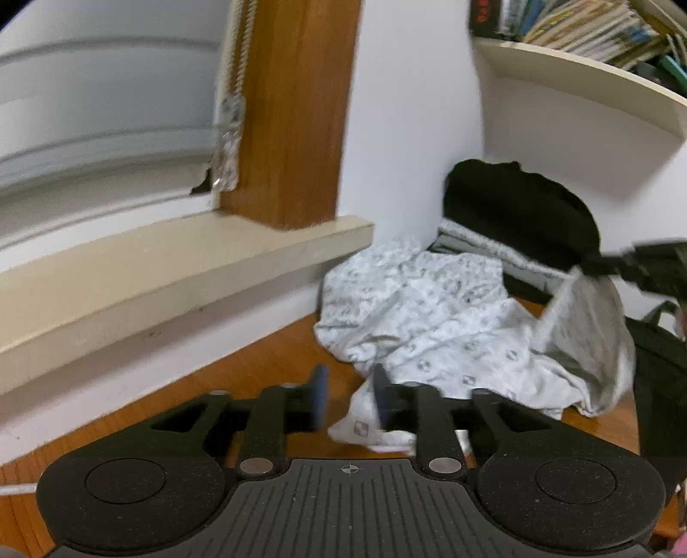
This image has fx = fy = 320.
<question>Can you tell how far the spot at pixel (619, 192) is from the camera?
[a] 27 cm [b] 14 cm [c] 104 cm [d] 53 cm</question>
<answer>[d]</answer>
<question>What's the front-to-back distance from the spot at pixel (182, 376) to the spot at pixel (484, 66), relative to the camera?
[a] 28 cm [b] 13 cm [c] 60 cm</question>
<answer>[a]</answer>
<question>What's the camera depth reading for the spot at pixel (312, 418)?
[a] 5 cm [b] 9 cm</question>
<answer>[b]</answer>
